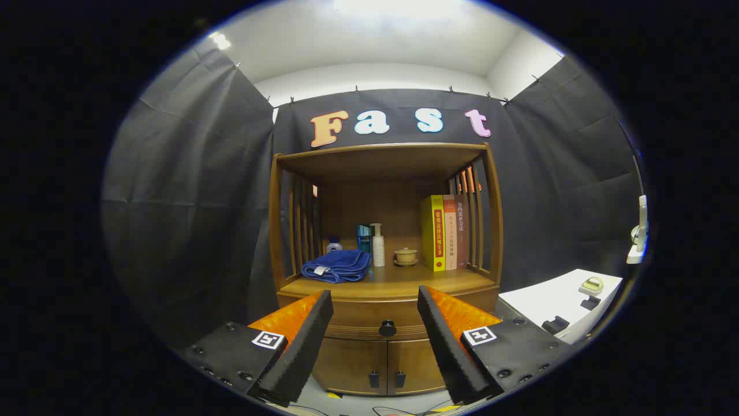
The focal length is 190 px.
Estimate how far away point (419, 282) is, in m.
0.508
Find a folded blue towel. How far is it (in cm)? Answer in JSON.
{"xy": [337, 266], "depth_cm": 55.7}
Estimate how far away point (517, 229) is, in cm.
110.0
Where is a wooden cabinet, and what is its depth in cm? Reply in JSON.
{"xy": [385, 271], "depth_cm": 65.8}
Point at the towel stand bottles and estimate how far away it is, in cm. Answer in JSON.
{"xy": [377, 245], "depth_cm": 76.4}
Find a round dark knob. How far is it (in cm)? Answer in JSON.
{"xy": [387, 329], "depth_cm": 36.7}
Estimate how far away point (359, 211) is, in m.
0.835
